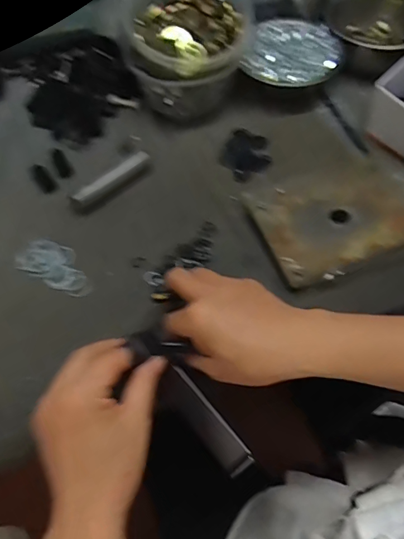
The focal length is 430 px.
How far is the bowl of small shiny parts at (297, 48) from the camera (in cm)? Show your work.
Endpoints: (241, 60), (343, 59)
Physical size ≈ 12.6 cm
Size in the image = √((343 - 241)² + (60 - 59)²) = 102 px
Distance = focal length · physical size / size in the image = 430 · 12.6 / 102 = 53.1 cm
